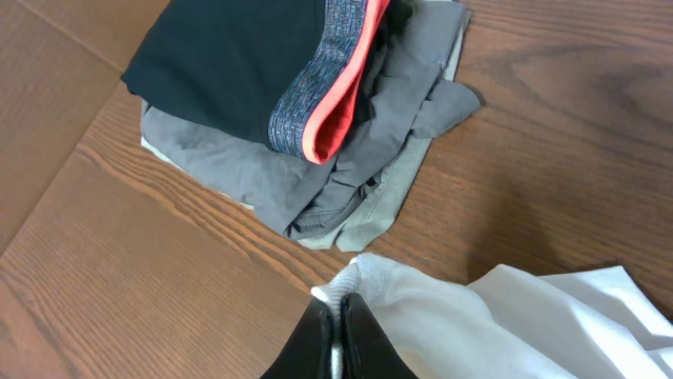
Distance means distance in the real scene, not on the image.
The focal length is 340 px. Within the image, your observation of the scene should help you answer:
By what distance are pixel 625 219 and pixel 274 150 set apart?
0.832 ft

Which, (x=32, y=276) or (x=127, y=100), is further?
(x=127, y=100)

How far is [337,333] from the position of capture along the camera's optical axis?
81mm

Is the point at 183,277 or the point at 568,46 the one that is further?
the point at 183,277

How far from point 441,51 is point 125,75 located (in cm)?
30.1

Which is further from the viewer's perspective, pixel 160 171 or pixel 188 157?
pixel 160 171

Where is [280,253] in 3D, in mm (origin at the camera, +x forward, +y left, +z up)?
(319, 55, -59)

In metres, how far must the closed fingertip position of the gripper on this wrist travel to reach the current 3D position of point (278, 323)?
0.223

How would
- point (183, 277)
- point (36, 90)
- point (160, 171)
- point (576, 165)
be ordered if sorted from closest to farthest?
point (576, 165)
point (183, 277)
point (160, 171)
point (36, 90)

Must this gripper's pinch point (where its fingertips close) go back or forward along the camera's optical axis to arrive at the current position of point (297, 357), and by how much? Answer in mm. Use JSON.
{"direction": "back", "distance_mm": 35}

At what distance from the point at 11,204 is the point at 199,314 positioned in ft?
1.197

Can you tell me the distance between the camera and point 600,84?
26.7cm

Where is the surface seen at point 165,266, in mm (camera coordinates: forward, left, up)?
(364, 186, -82)

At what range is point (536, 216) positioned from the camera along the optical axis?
0.252 metres

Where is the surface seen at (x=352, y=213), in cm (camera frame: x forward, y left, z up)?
(28.1, -1.1, -1.9)

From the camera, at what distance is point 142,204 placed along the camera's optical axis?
41.0 cm

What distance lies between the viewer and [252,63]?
283mm

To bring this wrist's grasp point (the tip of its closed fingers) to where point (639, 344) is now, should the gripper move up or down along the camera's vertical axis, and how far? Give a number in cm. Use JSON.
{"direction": "down", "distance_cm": 5.5}

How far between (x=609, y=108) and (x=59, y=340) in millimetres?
587

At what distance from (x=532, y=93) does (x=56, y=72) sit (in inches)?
22.94

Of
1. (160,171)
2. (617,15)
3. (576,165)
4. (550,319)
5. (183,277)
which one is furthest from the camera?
(160,171)

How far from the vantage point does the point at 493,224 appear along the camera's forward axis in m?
0.260

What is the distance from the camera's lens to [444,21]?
0.998 feet

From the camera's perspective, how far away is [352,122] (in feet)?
0.913

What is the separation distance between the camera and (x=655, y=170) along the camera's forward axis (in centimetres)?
23.5

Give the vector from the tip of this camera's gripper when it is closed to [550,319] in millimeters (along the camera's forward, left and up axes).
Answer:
(118, -134, -48)

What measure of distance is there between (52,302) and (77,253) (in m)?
0.062
